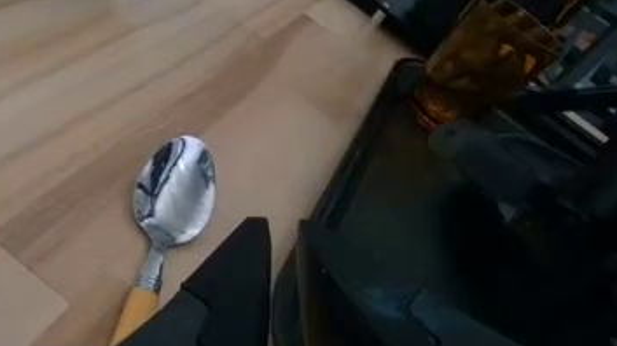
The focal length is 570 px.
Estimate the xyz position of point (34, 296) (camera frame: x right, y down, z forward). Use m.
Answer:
(-0.112, 0.051, 0.221)

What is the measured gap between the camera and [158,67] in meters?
0.376

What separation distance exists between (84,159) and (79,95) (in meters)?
0.052

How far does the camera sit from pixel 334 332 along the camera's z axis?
8.2 centimetres

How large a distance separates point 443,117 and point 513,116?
0.162m

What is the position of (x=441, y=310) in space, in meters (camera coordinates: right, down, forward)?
(0.016, 0.017, 0.073)

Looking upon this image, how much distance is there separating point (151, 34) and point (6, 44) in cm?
11.4

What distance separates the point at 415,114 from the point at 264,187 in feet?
0.757

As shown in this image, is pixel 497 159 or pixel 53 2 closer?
pixel 497 159

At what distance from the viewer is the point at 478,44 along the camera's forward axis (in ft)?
1.604

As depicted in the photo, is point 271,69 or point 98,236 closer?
point 98,236

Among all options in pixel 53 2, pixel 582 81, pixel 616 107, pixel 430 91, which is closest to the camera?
pixel 53 2

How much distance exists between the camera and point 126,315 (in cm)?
23.2

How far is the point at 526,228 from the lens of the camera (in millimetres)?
290

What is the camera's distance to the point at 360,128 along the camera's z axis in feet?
1.429

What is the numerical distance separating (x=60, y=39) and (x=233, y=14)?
0.614 feet

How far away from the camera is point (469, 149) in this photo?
0.878 feet

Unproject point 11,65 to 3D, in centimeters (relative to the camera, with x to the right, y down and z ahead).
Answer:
(-16.8, -6.1, 29.9)

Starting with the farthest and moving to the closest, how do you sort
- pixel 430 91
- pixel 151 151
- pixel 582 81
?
pixel 582 81 > pixel 430 91 > pixel 151 151

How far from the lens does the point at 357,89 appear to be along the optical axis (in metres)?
0.522

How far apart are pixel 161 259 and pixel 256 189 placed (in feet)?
0.303

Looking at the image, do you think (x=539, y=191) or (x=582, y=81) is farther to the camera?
(x=582, y=81)

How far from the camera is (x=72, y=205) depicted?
0.262m
